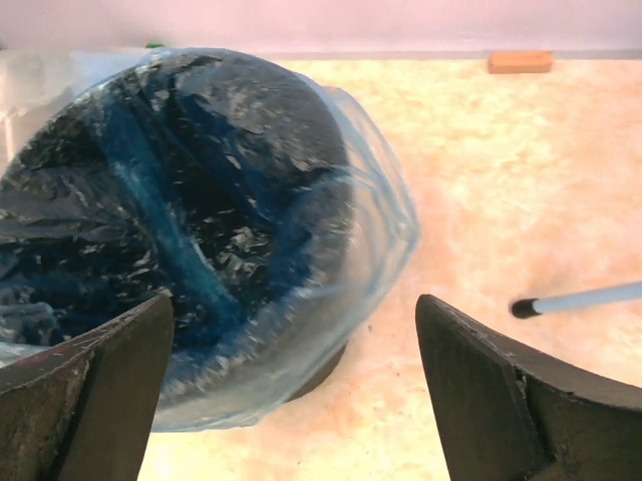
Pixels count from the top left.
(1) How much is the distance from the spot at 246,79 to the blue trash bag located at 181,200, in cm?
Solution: 15.4 cm
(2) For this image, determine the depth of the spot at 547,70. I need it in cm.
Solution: About 58.4 cm.
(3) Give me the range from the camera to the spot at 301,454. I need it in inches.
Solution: That's 16.9 in.
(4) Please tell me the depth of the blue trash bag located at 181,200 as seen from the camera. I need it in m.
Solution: Roughly 0.389 m from the viewpoint.
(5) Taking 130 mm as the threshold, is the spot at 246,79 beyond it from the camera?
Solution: Yep.
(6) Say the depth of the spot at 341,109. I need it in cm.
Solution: The spot at 341,109 sits about 27.1 cm away.
